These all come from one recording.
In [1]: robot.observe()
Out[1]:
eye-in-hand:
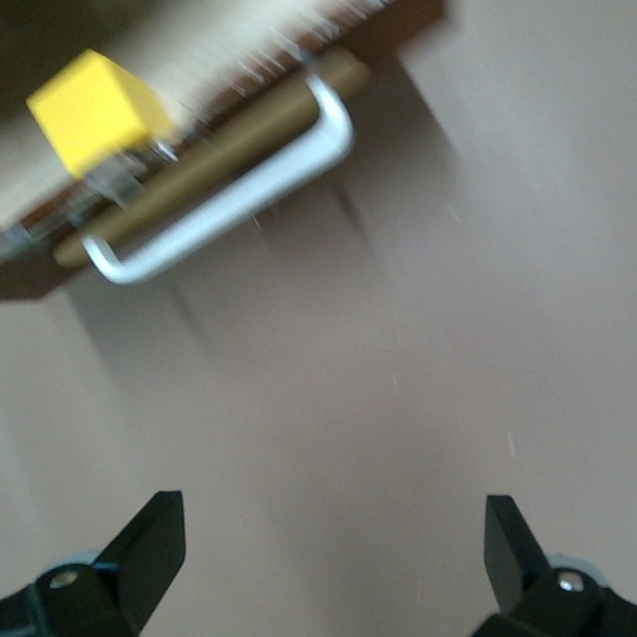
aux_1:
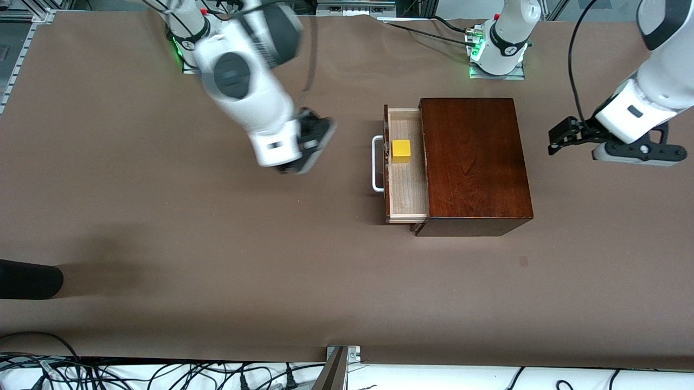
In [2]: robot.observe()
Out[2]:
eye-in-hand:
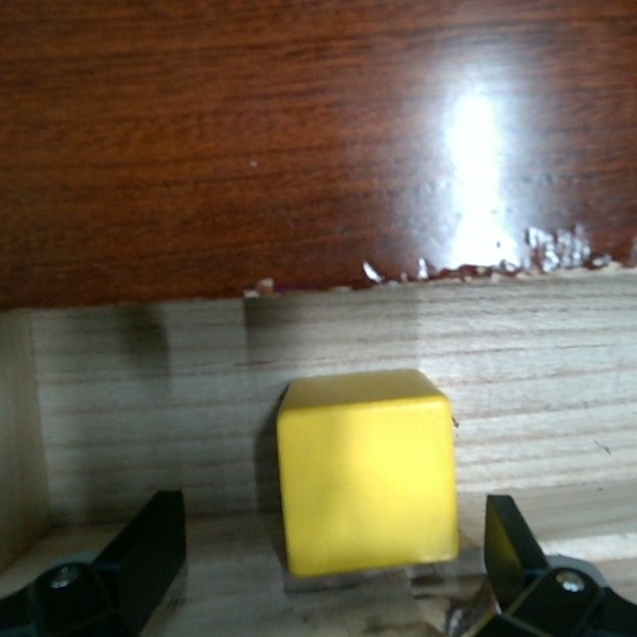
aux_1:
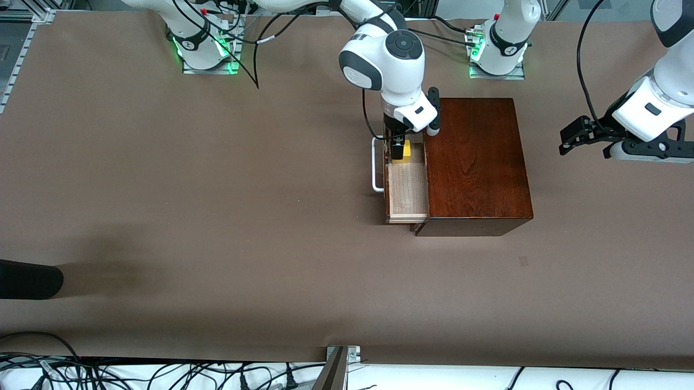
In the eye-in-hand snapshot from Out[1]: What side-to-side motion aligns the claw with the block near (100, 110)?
left 13.5 cm

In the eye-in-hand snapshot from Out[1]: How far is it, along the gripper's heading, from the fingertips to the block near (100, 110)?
13.1 cm

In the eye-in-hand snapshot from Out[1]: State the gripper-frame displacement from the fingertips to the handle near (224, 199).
left 7.8 cm, up 11.5 cm, forward 16.2 cm

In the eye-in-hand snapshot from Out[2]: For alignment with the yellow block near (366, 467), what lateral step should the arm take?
right 0.9 cm

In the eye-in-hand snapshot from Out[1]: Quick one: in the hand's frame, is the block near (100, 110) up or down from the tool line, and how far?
up 15.9 cm

